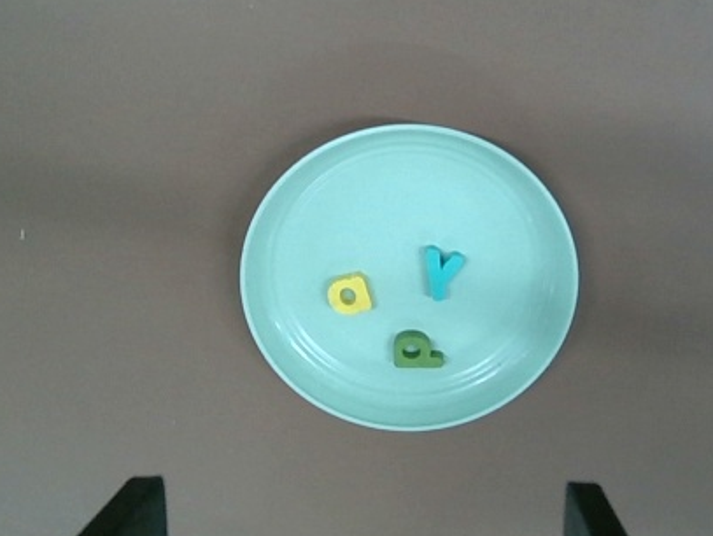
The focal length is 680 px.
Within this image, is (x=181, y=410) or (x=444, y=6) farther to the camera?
(x=181, y=410)

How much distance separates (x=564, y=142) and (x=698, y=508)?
0.292 meters

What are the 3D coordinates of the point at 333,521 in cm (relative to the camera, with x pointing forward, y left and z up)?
(50.2, 1.6, -18.5)

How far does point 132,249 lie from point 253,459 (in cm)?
17.0

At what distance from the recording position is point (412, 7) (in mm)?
360

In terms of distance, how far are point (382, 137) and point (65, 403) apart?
11.38 inches

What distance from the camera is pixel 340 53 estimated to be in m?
0.373

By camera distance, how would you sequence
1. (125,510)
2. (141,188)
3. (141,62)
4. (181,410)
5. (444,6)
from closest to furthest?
(125,510), (444,6), (141,62), (141,188), (181,410)

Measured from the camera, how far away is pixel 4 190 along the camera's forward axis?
0.422m

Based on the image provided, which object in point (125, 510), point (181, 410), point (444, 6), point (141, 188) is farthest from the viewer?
point (181, 410)

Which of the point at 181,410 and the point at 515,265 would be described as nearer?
the point at 515,265

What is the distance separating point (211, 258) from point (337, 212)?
8.7 centimetres

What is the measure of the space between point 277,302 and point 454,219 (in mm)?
119

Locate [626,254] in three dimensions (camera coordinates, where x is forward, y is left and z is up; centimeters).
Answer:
(40.3, -16.6, 0.8)

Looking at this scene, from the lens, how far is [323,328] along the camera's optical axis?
433 mm

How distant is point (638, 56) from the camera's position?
1.175 feet

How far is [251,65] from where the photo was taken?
38.0cm

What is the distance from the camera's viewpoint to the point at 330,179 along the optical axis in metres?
0.390

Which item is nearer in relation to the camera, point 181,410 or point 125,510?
point 125,510

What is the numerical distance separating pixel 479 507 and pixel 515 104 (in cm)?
28.8

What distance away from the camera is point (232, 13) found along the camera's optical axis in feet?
1.213

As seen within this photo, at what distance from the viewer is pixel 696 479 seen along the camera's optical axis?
18.21 inches

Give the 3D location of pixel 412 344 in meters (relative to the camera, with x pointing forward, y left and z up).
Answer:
(0.427, -0.036, -0.048)
